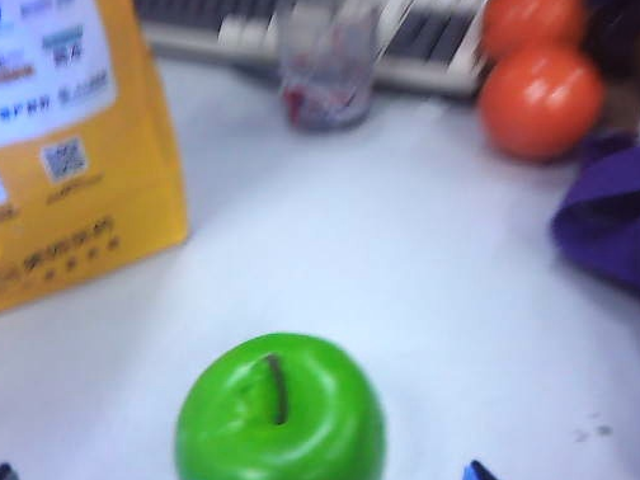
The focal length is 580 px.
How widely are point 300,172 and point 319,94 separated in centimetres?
6.4

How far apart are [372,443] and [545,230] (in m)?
0.224

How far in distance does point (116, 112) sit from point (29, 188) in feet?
0.188

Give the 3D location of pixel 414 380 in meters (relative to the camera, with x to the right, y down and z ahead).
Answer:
(0.047, 0.071, 0.292)

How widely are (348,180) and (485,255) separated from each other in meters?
0.115

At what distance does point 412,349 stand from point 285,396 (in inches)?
4.54

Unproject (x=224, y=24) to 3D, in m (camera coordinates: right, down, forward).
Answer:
(-0.091, -0.204, 0.549)

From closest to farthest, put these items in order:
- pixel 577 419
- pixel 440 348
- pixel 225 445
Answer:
1. pixel 225 445
2. pixel 577 419
3. pixel 440 348

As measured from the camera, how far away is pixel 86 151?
29.1cm

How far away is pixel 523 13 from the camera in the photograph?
424mm

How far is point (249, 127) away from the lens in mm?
483

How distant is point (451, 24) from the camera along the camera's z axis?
50.4cm

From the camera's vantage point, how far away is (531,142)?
1.329 feet

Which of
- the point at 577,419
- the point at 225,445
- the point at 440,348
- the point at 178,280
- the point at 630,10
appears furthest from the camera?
the point at 630,10

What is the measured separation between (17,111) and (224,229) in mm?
156

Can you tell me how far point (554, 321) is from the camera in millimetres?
319

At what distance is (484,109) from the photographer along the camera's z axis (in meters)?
0.422

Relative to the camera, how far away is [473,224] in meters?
0.381

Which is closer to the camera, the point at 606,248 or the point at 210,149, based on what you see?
the point at 606,248

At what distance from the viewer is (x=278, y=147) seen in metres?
0.457

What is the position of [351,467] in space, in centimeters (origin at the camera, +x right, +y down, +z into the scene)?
(1.0, 7.7, 19.6)

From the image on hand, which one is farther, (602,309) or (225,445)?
(602,309)
